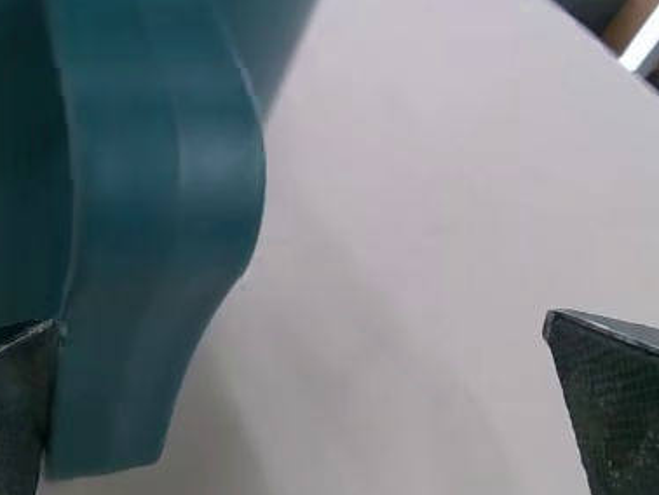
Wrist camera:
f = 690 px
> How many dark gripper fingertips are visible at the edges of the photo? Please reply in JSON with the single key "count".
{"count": 2}
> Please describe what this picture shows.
The picture shows a close view of a smooth, curved teal object at the left, over a plain whitish surface, with dark gripper fingertips at the lower left and lower right edges.
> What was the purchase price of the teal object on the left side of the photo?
The price of the teal object cannot be determined from the photo.
> Give me the range from the camera to the spot at 637,464.
8.3 centimeters
> distance from camera to the handle located at 156,220?
6.4 centimeters
> please estimate depth for the spot at 443,382
15.8 centimeters
